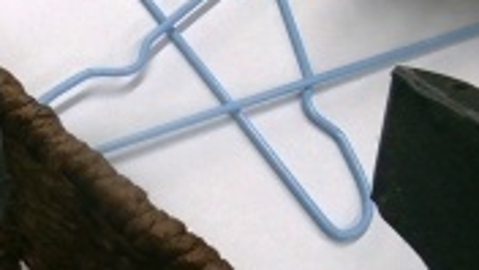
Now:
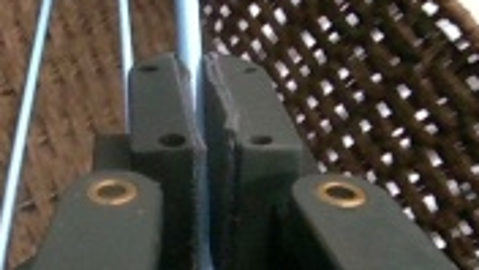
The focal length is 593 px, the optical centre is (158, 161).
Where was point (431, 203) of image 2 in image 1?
out of view
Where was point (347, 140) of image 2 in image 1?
out of view
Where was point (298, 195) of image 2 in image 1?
on the gripper
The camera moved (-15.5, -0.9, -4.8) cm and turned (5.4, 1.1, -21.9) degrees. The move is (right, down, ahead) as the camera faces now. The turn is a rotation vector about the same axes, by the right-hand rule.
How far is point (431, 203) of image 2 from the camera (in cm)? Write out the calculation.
Match in image 1: out of view, so can't triangulate
Depth ≈ 22.1 cm
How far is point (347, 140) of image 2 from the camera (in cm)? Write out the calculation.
Match in image 1: out of view, so can't triangulate
Depth ≈ 25.0 cm
